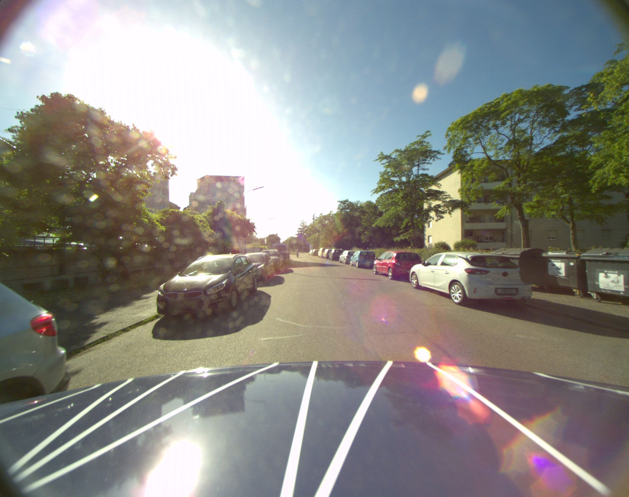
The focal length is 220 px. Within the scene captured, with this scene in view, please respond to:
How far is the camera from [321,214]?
7820 centimetres

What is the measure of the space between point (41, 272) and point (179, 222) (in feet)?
23.9

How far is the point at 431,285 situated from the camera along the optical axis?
7.18 meters

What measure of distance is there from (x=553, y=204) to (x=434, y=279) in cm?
2096

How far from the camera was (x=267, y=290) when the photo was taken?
30.9 feet

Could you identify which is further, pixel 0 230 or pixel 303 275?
pixel 303 275

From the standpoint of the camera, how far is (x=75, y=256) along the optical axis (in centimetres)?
951

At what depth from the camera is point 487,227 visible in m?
30.6

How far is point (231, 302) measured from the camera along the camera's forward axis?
5750 millimetres

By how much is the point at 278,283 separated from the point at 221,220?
45.8 ft

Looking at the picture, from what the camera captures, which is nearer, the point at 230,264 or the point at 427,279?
the point at 230,264

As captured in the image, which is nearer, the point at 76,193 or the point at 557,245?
the point at 76,193

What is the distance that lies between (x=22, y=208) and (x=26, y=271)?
7.27 feet

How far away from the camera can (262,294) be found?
8.56 metres

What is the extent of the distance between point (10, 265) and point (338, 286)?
11506 mm

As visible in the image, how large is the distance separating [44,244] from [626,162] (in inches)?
849

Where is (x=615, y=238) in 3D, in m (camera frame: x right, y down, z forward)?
(40.08, -1.66, 29.58)

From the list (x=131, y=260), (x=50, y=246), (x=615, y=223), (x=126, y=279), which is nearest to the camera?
(x=50, y=246)

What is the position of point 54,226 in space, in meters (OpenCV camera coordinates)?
(-10.35, -0.97, 8.75)

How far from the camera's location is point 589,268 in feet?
19.5

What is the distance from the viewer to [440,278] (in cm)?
682

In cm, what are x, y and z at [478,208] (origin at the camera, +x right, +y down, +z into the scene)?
(2255, -590, 3058)

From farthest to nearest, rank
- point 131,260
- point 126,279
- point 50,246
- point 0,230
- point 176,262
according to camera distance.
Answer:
point 176,262 → point 131,260 → point 126,279 → point 50,246 → point 0,230
